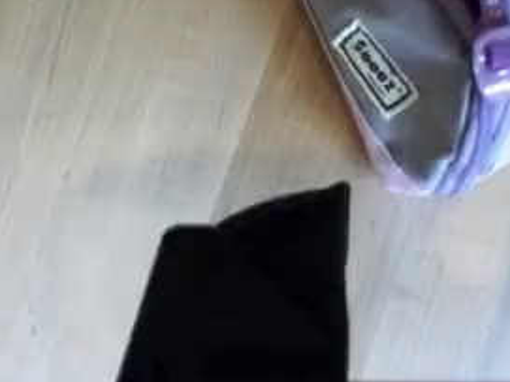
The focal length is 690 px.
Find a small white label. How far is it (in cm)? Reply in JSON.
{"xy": [386, 83], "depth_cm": 27.3}
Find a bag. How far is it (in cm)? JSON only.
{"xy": [424, 32], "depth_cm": 25.2}
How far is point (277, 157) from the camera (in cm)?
32.5
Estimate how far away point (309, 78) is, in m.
0.33
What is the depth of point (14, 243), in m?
0.31
